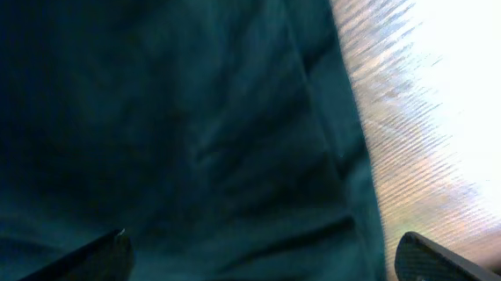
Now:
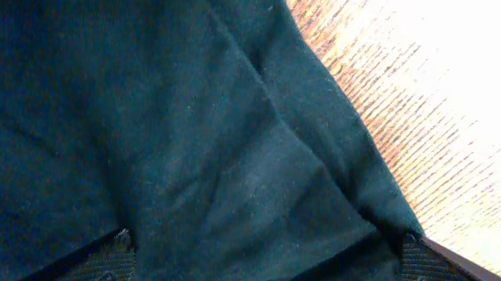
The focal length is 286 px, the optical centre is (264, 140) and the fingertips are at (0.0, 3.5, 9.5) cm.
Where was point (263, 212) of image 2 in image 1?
[273, 181]
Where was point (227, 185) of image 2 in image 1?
[253, 153]
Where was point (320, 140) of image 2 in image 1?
[330, 133]
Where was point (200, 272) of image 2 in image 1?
[203, 227]
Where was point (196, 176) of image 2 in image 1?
[230, 140]
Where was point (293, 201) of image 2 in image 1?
[297, 175]
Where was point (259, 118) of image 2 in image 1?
[296, 107]
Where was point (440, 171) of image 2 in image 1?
[402, 174]
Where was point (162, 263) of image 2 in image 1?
[168, 217]
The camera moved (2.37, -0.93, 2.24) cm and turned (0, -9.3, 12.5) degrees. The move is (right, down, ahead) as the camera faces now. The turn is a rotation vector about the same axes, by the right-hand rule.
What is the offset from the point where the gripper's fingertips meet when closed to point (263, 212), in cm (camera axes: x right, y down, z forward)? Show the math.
Match in image 1: (273, 181)
Lens distortion: small
With the camera's turn undone = (273, 181) rotated by (0, 9.3, -12.5) degrees = (329, 174)
Shift in x = 329 - 263 = 66 px
Pixels from centre = 329 - 264 = 65 px
Depth = (focal length * move right - pixels from centre * move ahead) / shift = (286 * 2.37 - 65 * 2.24) / 66 = (677.82 - 145.6) / 66 = 532.22 / 66 = 8.1 cm
Right of the camera = (x - centre x) * depth / focal length = (263 - 264) * 8.1 / 286 = 0.0 cm
Down from the camera = (y - centre y) * depth / focal length = (212 - 140) * 8.1 / 286 = 2.0 cm
From the fingertips = (right, down, depth) - fingertips = (0.0, 2.0, 8.1) - (0.0, 3.5, 9.5) = (0.0, -1.5, -1.4) cm
If I closed now, would that point be between the fingertips? no
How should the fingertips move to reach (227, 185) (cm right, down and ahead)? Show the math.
Match in image 1: (253, 153)
Lens distortion: small
With the camera's turn undone = (253, 153) rotated by (0, 9.3, -12.5) degrees = (302, 150)
Shift in x = 302 - 227 = 75 px
Pixels from centre = 302 - 264 = 38 px
Depth = (focal length * move right - pixels from centre * move ahead) / shift = (286 * 2.37 - 38 * 2.24) / 75 = (677.82 - 85.12) / 75 = 592.7 / 75 = 7.9 cm
Right of the camera = (x - centre x) * depth / focal length = (227 - 264) * 7.9 / 286 = -1.0 cm
Down from the camera = (y - centre y) * depth / focal length = (185 - 140) * 7.9 / 286 = 1.2 cm
From the fingertips = (right, down, depth) - fingertips = (-1.0, 1.2, 7.9) - (0.0, 3.5, 9.5) = (-1.0, -2.3, -1.6) cm
If I closed now, would that point be between the fingertips? no
